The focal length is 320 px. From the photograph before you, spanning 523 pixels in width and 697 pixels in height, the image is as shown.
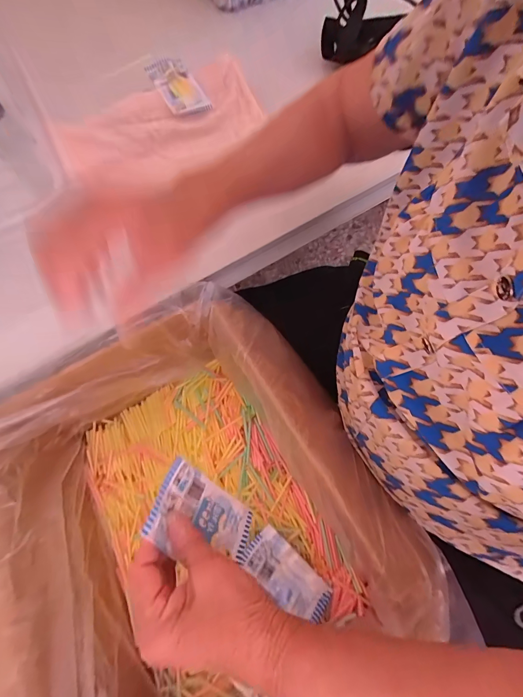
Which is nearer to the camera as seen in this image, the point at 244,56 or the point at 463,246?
the point at 463,246

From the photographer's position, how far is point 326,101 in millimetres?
280

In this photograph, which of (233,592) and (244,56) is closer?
(233,592)

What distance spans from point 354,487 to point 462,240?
0.783 feet

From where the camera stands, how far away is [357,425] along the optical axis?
0.319 meters

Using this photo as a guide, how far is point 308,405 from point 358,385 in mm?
85

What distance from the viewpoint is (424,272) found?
0.762ft

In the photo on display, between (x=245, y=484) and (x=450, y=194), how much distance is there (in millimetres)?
403

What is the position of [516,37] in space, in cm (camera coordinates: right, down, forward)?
(15.0, -18.2, 15.9)

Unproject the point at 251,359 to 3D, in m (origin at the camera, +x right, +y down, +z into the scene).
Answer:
(-0.009, 0.009, 0.338)

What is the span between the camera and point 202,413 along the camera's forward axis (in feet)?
1.563

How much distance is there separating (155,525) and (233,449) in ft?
0.633

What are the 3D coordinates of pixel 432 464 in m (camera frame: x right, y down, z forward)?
(0.135, 0.090, 0.250)

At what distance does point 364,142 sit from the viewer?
0.311 m

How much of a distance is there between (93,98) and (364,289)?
1.146 m

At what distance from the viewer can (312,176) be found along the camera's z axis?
0.327 meters

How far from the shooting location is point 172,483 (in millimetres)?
293

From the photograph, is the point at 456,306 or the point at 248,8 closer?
the point at 456,306

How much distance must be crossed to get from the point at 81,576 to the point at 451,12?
554 millimetres

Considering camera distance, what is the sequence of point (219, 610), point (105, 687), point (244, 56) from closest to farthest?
point (219, 610) → point (105, 687) → point (244, 56)

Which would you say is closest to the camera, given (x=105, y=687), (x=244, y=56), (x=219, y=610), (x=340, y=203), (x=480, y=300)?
(x=480, y=300)

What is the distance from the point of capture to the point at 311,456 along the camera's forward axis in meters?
0.302

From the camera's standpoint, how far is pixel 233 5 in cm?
60.6
